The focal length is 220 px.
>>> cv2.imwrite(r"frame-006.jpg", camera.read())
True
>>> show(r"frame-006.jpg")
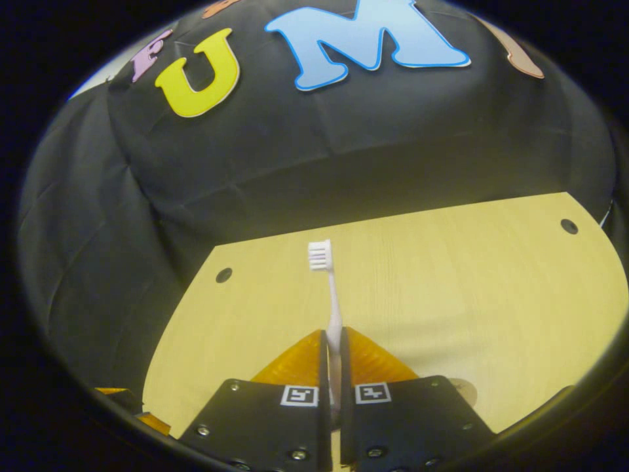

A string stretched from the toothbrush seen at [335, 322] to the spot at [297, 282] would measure 0.322 metres.
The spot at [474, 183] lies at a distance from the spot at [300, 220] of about 0.503 metres.
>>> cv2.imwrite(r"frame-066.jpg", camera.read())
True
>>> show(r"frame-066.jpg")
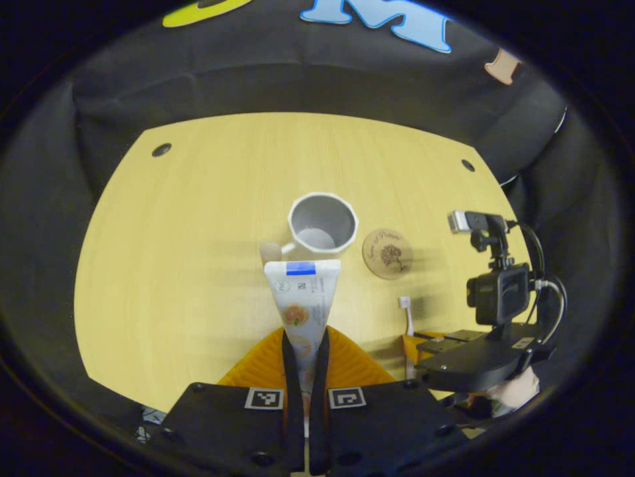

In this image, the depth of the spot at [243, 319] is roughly 0.268 metres.
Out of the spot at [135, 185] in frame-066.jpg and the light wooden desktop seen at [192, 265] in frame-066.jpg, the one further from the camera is the spot at [135, 185] in frame-066.jpg.
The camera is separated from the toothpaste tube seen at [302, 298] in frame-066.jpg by 0.122 metres.
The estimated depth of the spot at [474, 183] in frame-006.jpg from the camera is 0.417 metres.
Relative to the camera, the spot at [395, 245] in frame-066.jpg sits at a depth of 0.354 metres.
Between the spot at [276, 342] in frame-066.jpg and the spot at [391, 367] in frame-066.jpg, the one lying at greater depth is the spot at [391, 367] in frame-066.jpg.
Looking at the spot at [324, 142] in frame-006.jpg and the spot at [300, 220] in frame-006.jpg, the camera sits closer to the spot at [324, 142] in frame-006.jpg.
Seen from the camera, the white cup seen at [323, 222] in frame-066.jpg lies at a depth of 0.304 metres.
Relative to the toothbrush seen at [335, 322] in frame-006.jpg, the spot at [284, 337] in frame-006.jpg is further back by 0.193 metres.
